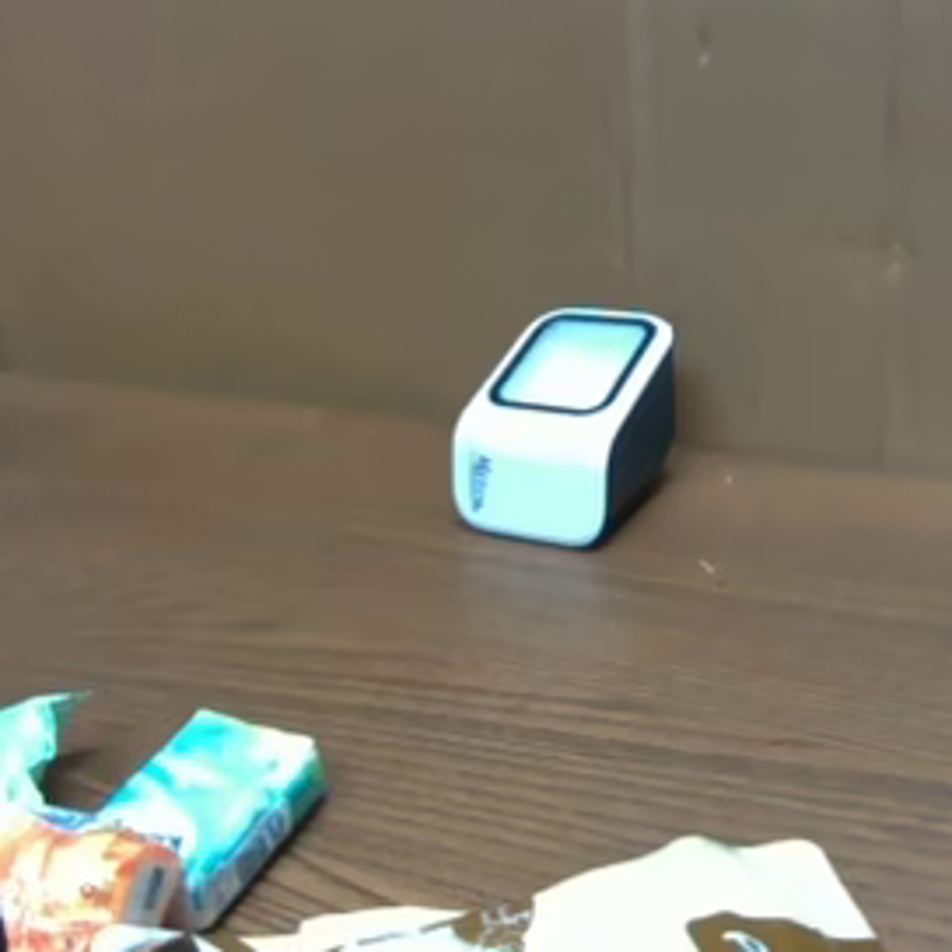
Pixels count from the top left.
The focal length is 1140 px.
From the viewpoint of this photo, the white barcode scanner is 56.1 cm away.
